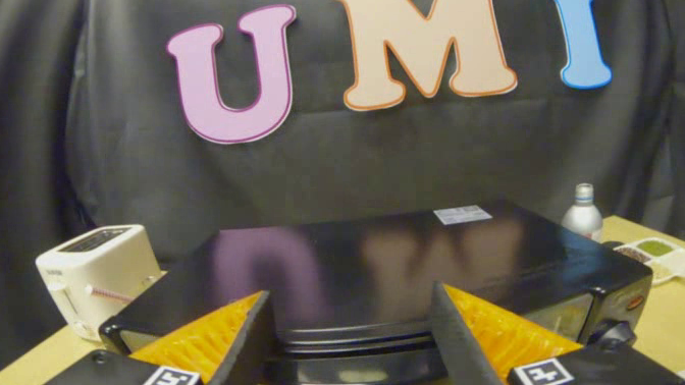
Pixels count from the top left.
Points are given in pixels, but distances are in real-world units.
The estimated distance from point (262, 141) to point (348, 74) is 0.223 m.
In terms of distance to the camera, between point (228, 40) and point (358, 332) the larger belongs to point (228, 40).
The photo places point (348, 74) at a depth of 0.594 m.
